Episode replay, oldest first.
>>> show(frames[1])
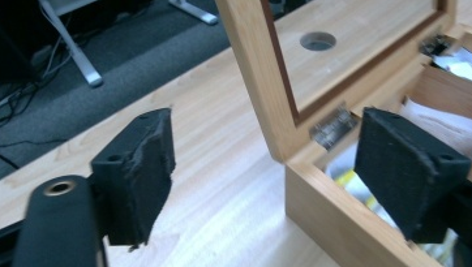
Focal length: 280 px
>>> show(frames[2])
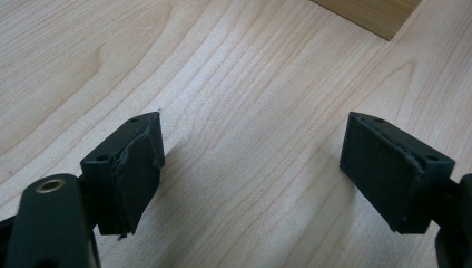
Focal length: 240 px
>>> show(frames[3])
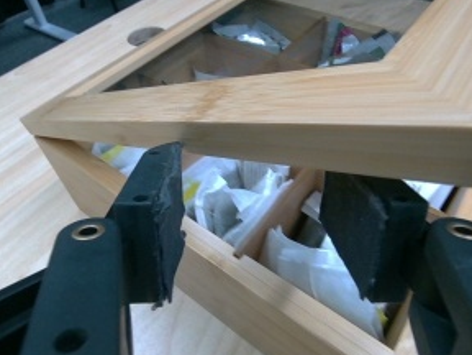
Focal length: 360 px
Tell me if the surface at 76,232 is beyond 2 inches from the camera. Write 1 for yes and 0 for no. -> 1
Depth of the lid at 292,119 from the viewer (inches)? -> 3.3 inches
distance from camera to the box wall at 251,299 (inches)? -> 6.0 inches
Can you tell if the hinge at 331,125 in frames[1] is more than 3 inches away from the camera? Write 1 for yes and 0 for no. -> 1
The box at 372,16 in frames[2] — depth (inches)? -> 5.0 inches
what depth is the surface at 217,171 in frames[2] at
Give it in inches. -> 4.0 inches
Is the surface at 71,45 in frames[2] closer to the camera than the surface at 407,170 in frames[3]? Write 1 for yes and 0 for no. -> 0
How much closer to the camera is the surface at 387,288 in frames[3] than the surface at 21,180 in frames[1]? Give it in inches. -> 8.6 inches
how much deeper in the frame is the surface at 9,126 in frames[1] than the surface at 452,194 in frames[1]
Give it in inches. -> 51.9 inches
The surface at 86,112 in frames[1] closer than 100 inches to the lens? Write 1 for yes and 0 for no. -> 1
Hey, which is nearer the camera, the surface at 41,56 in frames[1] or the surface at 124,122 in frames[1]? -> The surface at 124,122 in frames[1]
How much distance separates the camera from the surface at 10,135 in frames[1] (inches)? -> 53.1 inches
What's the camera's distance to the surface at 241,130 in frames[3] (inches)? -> 3.8 inches
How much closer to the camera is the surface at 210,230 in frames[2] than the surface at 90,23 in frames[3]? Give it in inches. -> 70.6 inches
